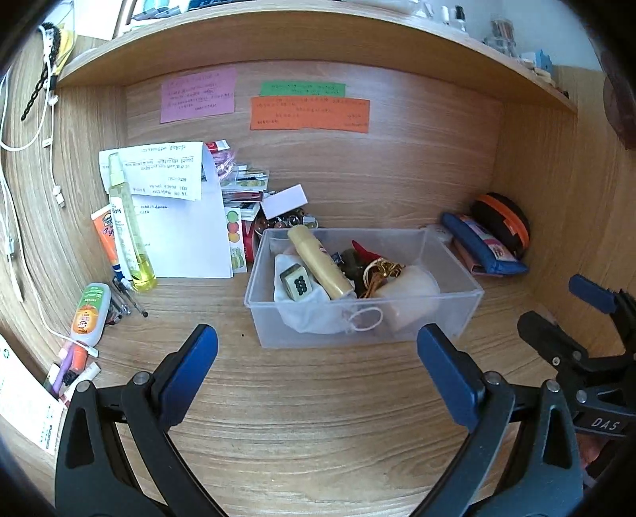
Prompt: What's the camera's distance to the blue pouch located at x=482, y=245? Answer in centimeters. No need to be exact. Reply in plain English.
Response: The camera is separated from the blue pouch located at x=482, y=245 by 36 cm.

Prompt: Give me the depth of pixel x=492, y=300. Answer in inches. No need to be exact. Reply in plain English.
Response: The distance from the camera to pixel x=492, y=300 is 13 in.

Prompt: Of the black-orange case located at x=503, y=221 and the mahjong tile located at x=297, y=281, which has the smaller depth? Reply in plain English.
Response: Between the mahjong tile located at x=297, y=281 and the black-orange case located at x=503, y=221, the nearer to the camera turns out to be the mahjong tile.

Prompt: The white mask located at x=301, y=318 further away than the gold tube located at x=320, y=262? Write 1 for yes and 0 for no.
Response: 0

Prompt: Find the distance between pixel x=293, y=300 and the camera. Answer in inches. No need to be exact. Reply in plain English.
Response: Seen from the camera, pixel x=293, y=300 lies at a depth of 10 in.

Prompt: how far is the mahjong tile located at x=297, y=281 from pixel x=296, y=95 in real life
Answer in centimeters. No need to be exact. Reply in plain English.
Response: Measured in 3D, the distance from pixel x=296, y=95 to the mahjong tile located at x=297, y=281 is 31 cm.

